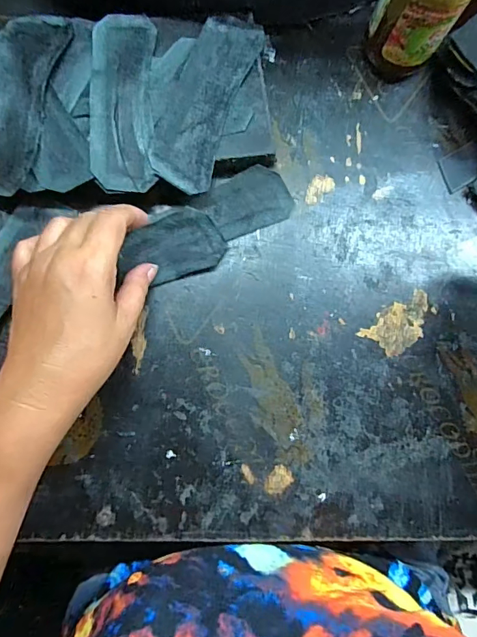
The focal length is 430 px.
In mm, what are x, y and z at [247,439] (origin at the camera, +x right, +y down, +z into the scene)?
(8, 91, 333)

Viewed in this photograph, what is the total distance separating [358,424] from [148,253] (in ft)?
0.70

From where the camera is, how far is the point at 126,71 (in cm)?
33.3

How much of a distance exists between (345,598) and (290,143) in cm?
33.4

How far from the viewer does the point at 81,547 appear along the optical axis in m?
0.59

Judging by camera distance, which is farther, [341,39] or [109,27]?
[341,39]

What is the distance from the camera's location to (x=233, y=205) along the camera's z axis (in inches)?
13.78

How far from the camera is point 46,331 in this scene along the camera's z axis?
262 mm

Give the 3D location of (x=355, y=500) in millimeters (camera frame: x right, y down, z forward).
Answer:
(89, 137, 330)

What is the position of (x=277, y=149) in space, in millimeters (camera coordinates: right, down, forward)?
(34, -144, 361)

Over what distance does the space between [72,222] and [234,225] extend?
0.12 metres

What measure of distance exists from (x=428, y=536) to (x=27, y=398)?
11.81 inches

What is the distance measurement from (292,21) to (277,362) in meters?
0.30

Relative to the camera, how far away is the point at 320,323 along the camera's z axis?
347 mm

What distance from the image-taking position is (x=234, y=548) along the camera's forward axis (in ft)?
1.05

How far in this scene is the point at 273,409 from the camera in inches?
13.25

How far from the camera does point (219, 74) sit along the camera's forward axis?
1.111 feet

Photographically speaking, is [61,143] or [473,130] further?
[473,130]

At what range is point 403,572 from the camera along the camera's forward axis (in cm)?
36.3

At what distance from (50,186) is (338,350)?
0.837 feet
